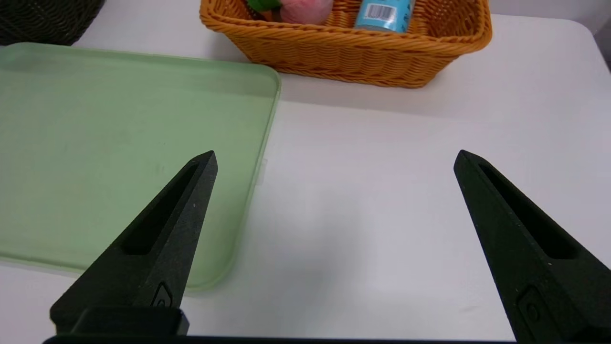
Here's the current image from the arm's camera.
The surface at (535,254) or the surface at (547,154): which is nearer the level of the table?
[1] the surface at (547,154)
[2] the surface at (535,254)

1

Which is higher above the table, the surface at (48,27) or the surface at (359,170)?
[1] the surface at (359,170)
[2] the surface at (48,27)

2

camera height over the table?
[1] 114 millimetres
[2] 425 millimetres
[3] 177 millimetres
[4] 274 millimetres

4

